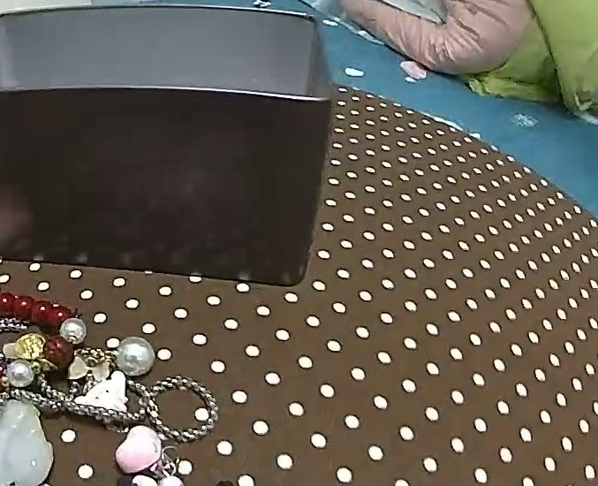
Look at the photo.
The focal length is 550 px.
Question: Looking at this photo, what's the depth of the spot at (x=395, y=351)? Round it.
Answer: 0.17 metres

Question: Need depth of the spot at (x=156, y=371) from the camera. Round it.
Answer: 0.15 metres

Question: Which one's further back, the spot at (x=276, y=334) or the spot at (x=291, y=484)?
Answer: the spot at (x=276, y=334)

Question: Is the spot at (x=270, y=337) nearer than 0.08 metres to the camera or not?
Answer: no

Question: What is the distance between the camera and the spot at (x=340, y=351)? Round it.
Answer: 0.17 metres

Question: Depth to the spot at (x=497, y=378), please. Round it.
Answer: 0.17 metres

